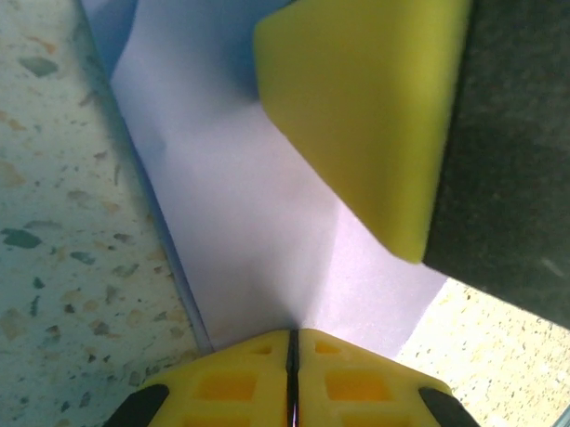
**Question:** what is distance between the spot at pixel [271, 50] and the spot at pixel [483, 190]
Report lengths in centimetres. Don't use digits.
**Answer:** four centimetres

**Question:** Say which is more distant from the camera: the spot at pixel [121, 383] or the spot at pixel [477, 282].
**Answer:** the spot at pixel [121, 383]

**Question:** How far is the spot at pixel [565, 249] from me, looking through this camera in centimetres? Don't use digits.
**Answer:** four centimetres

